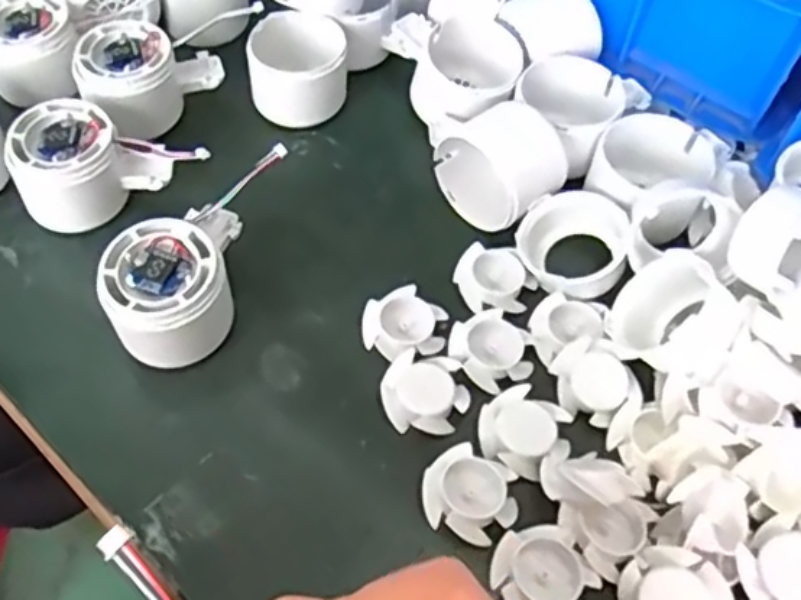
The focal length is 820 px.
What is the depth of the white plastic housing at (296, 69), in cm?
50.1
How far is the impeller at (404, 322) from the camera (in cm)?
41.3
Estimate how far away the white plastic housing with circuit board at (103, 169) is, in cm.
45.6
